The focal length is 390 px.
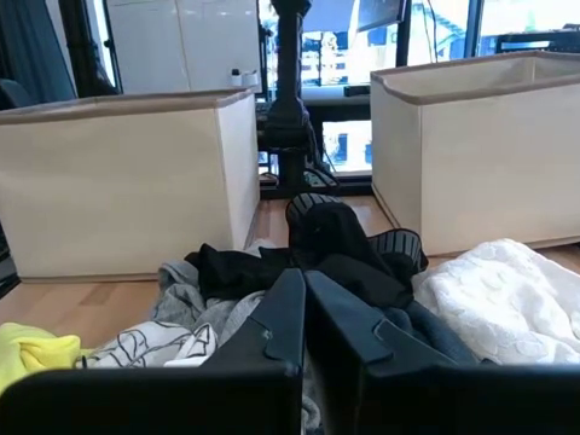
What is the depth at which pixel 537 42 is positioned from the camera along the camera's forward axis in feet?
7.902

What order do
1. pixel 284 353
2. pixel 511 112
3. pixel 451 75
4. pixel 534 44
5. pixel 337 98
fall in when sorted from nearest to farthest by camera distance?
1. pixel 284 353
2. pixel 511 112
3. pixel 451 75
4. pixel 337 98
5. pixel 534 44

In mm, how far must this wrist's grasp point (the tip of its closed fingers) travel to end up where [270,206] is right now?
628

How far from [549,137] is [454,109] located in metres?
0.118

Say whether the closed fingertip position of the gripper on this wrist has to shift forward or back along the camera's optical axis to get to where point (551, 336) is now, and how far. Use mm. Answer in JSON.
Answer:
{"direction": "forward", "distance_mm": 182}

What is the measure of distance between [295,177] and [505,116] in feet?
1.238

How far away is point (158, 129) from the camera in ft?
1.361

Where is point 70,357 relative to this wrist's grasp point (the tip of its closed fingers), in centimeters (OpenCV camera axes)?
(-17.3, 8.8, 18.1)

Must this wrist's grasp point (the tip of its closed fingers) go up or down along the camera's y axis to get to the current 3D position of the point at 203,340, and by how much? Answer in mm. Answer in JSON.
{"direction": "down", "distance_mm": 65}

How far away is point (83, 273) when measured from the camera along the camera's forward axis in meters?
0.488

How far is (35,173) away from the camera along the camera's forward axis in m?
0.434

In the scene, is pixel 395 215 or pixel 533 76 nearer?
pixel 395 215

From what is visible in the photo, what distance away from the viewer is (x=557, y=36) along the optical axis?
237.6 cm

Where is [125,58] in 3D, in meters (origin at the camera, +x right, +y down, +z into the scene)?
(-1.475, -1.420, 3.431)

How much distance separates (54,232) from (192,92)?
35.5 centimetres

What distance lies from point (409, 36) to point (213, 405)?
69.04 inches

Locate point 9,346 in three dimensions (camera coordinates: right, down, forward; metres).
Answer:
(-0.204, 0.094, 0.273)

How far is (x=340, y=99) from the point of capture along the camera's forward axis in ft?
3.990

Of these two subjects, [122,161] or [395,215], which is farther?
[395,215]

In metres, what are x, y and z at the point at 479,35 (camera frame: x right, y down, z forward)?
(1.683, -1.624, 3.574)

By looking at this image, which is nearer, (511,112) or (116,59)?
(511,112)

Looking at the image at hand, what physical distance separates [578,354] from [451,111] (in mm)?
270

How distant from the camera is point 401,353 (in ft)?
0.207

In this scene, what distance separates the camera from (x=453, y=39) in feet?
11.829

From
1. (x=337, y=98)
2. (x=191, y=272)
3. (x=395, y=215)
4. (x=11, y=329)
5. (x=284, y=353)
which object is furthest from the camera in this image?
(x=337, y=98)

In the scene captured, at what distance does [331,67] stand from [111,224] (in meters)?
3.171

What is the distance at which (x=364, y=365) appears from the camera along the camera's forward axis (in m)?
0.061
